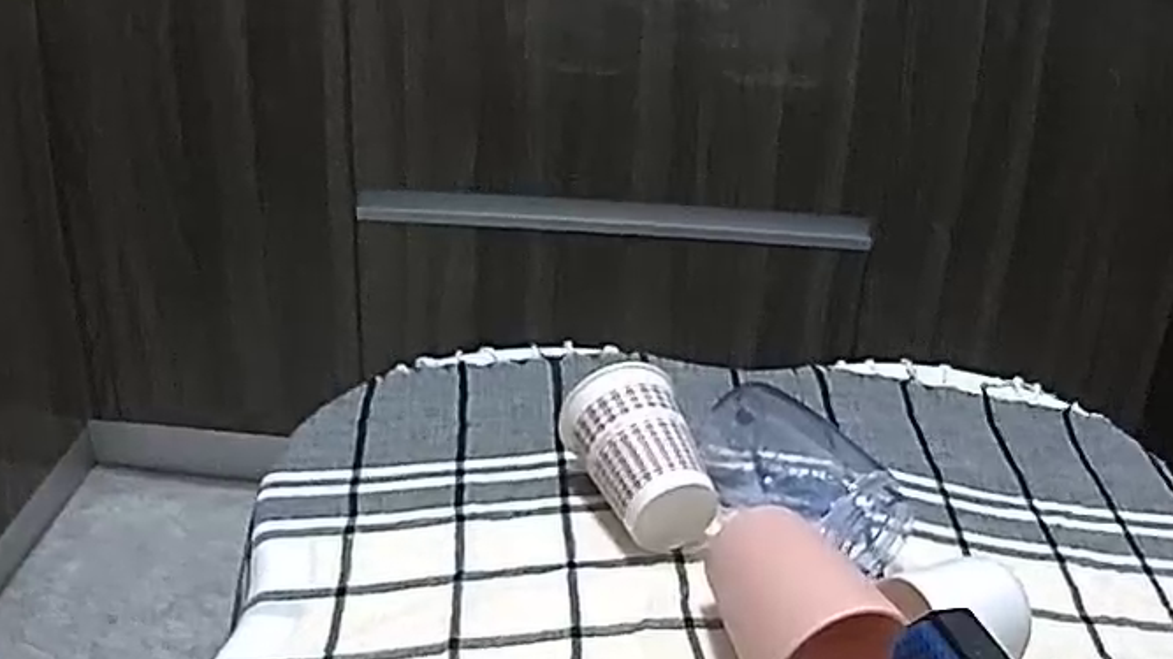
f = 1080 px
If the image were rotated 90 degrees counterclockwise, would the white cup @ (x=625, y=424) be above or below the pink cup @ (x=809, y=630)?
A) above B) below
B
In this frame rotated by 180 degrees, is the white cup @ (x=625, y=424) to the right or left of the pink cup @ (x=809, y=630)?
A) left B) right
B
